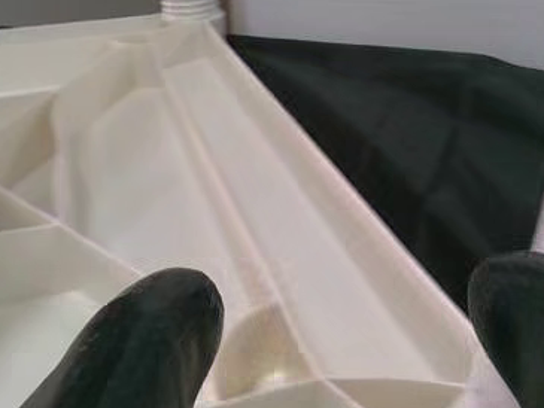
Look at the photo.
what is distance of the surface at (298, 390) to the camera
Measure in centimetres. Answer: 13.7
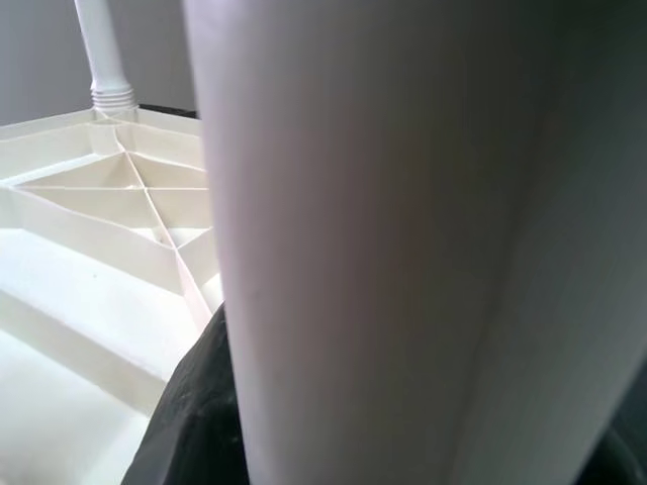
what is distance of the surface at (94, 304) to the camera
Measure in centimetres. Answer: 20.8
